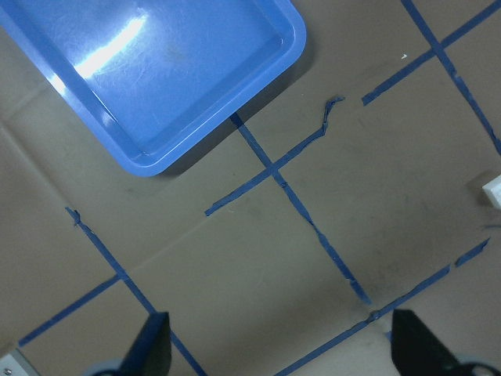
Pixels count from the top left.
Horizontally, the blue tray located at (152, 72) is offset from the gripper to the left.
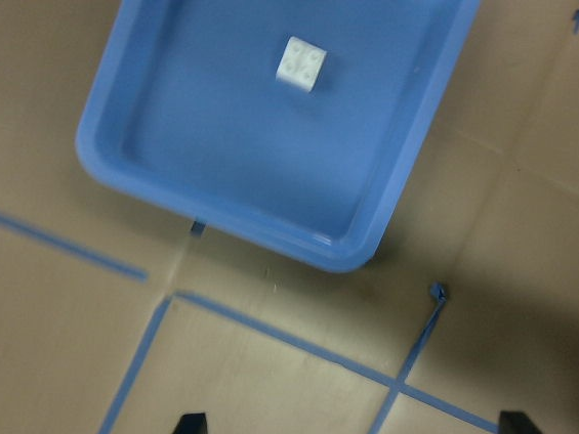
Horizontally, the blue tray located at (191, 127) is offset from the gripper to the left.
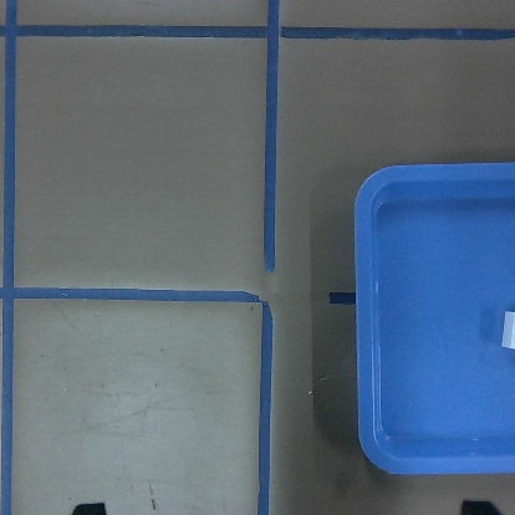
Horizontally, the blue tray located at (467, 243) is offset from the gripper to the right.
